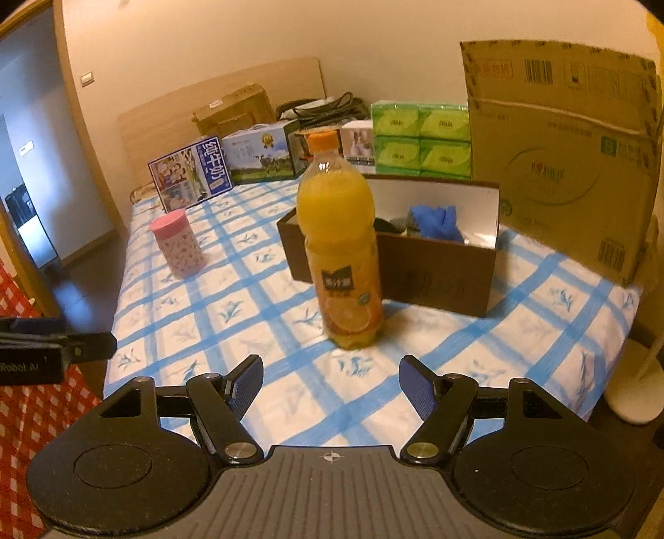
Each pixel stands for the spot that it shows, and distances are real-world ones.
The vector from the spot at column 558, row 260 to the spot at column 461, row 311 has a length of 25.2 centimeters.
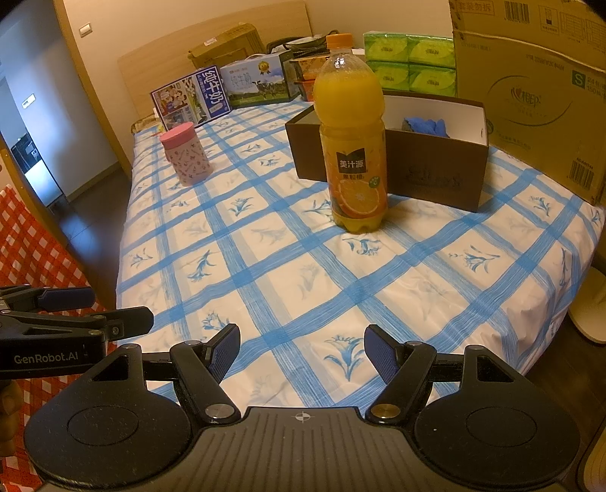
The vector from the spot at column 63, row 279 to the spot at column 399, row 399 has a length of 94.9 centimeters.
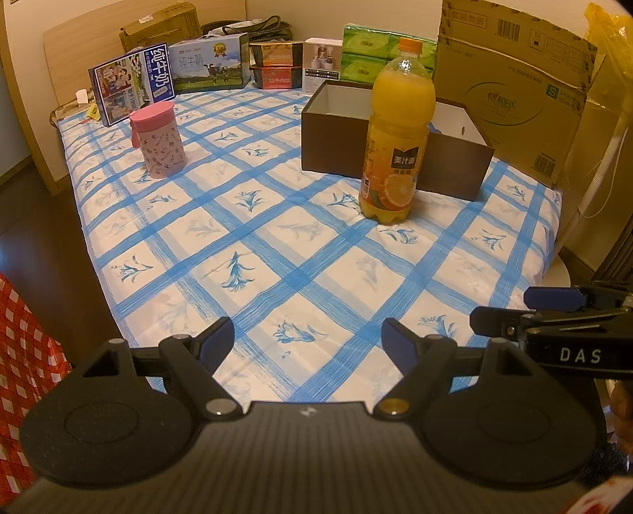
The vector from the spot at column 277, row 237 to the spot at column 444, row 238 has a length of 25.5 centimeters.
